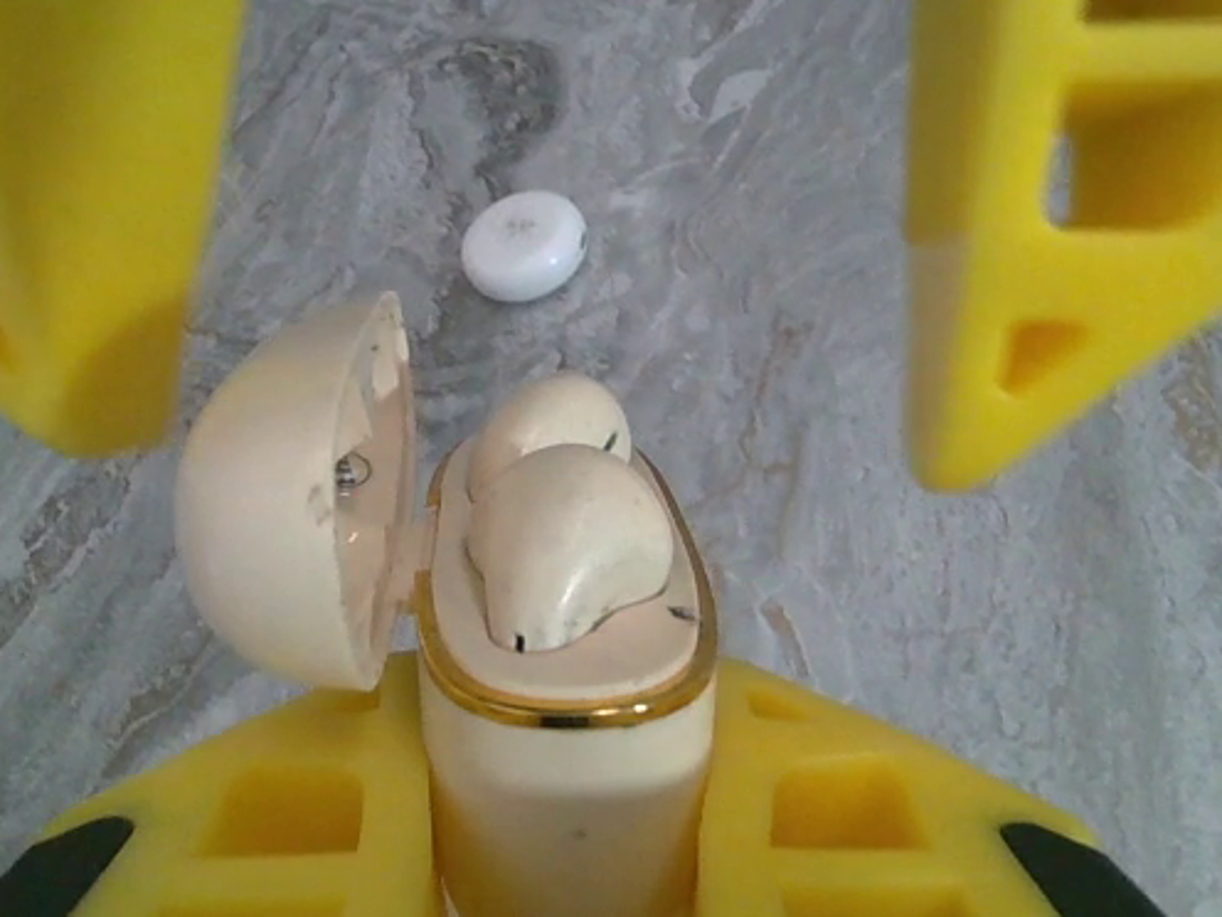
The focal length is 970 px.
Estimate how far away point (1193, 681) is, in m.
0.218
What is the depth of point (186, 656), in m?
0.325
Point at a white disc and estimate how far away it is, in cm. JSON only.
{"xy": [526, 245], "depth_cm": 36.0}
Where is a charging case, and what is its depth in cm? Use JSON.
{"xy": [562, 804], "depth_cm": 6.1}
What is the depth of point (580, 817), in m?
0.061
